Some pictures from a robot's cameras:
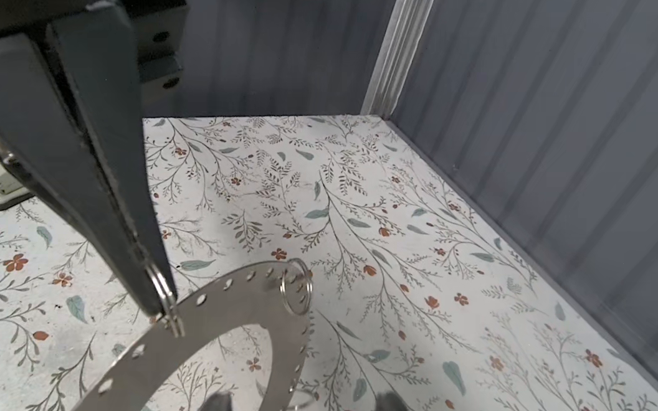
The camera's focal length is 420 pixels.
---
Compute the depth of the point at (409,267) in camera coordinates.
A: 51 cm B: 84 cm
A: 51 cm

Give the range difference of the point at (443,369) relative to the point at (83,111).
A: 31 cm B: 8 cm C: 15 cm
A: 31 cm

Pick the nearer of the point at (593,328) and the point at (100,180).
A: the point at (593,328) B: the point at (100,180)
B: the point at (100,180)

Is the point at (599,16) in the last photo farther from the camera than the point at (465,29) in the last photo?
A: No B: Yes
A: No

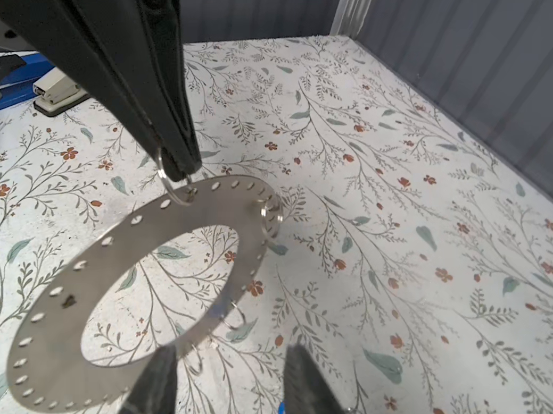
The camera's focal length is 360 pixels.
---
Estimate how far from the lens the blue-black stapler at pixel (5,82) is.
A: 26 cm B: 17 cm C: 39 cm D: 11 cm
C: 39 cm

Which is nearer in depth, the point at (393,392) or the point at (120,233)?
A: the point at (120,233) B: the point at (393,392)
A: the point at (120,233)

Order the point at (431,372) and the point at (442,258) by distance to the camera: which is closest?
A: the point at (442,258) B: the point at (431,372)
B: the point at (431,372)

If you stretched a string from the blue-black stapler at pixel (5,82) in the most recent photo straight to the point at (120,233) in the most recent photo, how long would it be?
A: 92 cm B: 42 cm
B: 42 cm

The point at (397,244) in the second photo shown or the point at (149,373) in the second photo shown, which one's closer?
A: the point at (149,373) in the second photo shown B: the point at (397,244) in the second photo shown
A: the point at (149,373) in the second photo shown

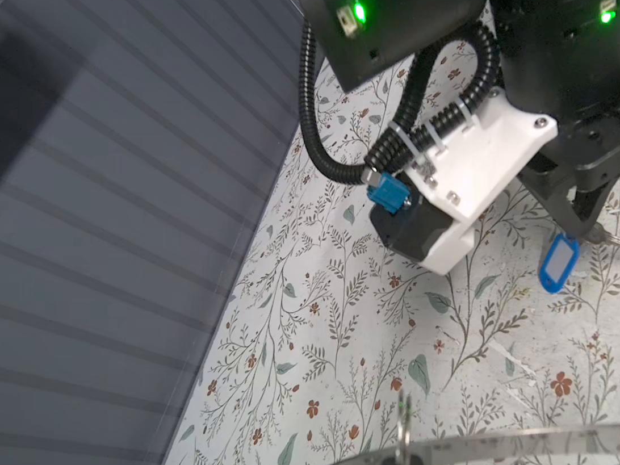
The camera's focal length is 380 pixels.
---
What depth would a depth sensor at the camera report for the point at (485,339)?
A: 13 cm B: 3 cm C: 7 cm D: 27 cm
D: 27 cm

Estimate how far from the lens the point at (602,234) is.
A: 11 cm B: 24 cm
B: 24 cm

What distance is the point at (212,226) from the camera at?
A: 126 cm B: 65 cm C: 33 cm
B: 65 cm

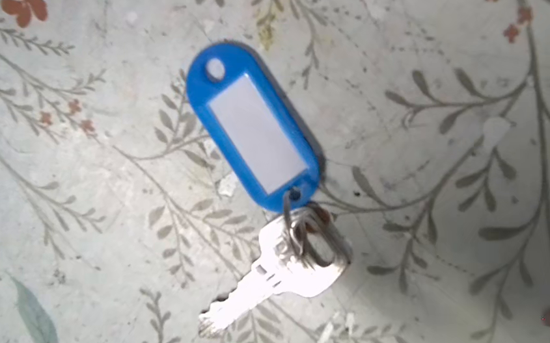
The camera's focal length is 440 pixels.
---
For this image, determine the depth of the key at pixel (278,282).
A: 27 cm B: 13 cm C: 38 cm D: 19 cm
B: 13 cm

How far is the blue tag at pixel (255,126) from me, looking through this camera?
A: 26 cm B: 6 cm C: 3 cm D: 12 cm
D: 12 cm

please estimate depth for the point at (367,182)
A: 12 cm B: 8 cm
A: 12 cm

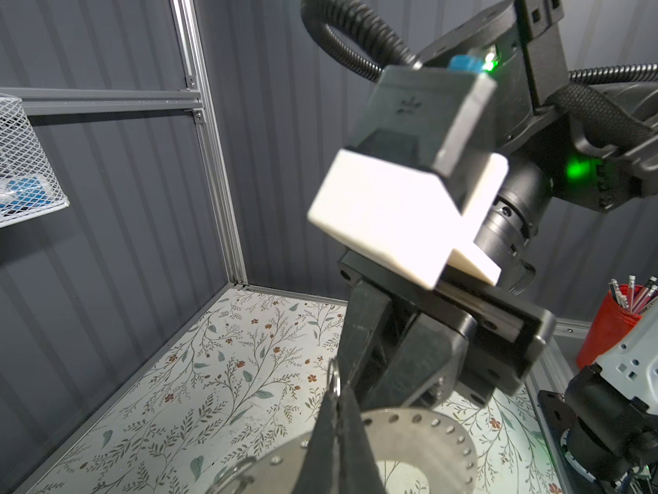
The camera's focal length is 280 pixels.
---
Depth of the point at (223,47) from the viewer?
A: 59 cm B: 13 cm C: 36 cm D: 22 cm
A: 59 cm

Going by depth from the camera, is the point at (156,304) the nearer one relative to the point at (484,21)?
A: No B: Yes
A: No

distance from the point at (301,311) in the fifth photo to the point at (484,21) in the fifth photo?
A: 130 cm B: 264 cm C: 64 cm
C: 64 cm

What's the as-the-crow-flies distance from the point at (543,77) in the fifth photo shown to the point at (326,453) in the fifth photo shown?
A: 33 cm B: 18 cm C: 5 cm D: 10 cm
B: 18 cm

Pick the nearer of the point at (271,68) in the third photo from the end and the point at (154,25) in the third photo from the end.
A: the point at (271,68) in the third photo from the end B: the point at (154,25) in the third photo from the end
B: the point at (154,25) in the third photo from the end

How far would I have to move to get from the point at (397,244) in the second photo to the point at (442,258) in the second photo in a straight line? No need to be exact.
5 cm

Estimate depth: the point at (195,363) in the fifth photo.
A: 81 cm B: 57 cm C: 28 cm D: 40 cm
B: 57 cm

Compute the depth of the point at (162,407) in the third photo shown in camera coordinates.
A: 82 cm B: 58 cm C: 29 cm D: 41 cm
B: 58 cm

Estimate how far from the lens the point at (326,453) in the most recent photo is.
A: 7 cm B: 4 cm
A: 7 cm

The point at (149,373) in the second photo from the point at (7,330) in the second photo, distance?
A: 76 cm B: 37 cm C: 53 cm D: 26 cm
D: 26 cm

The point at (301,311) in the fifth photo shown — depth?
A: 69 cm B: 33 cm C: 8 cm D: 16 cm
A: 69 cm

